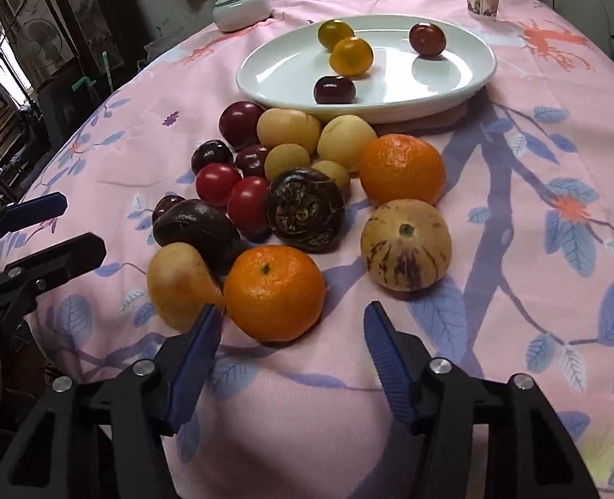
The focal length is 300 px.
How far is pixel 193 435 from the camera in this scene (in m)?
0.097

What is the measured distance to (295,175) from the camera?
5.70 inches

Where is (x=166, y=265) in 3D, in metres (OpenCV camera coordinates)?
(-0.064, 0.008, 0.127)

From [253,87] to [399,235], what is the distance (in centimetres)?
22.0

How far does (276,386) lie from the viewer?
0.341 ft

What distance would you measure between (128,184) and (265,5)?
54.0 cm

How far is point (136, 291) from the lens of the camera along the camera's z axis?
0.158 m

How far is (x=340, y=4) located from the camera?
46.5 centimetres

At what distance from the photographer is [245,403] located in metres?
0.100

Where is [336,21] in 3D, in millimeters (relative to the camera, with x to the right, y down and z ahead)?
(37, -262, 274)

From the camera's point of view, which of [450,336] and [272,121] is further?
[272,121]

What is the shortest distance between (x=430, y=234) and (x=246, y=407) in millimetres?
99

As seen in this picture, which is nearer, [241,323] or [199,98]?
[241,323]

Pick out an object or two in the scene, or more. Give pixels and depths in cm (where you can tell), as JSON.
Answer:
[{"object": "pale green lidded jar", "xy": [242, 8], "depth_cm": 47.7}, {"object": "white plate", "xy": [458, 86]}]

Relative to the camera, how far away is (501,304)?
12.0 centimetres

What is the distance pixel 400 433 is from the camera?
0.277ft

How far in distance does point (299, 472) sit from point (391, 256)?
0.297ft

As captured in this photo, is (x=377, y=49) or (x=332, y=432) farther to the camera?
(x=377, y=49)
